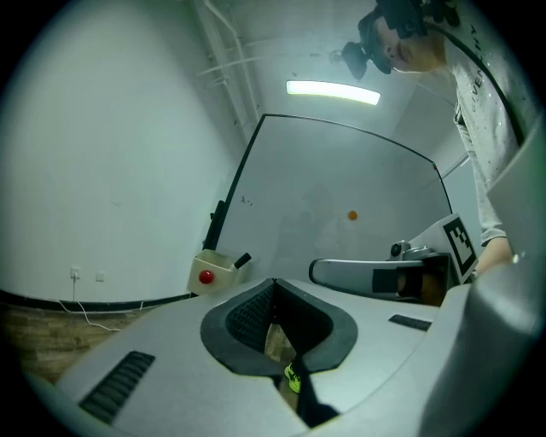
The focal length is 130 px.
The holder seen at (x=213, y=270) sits 10.5 inches from the camera.
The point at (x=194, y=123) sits 56.4 inches from the camera.
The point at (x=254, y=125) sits 92.9 inches from the camera.
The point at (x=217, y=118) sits 71.8 inches from the camera.
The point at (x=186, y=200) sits 65.2 inches from the camera.
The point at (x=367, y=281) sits 3.3 inches from the camera.
